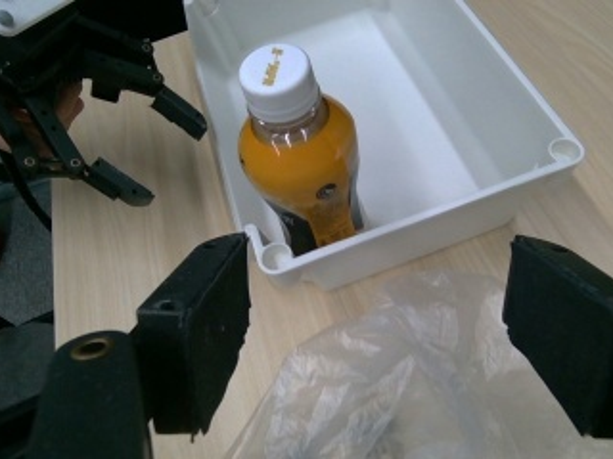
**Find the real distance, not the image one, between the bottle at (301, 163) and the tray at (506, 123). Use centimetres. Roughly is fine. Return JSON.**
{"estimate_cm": 18}

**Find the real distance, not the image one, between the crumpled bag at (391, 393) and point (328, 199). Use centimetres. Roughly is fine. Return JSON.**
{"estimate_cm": 10}

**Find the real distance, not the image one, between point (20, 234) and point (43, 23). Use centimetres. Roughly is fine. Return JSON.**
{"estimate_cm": 119}

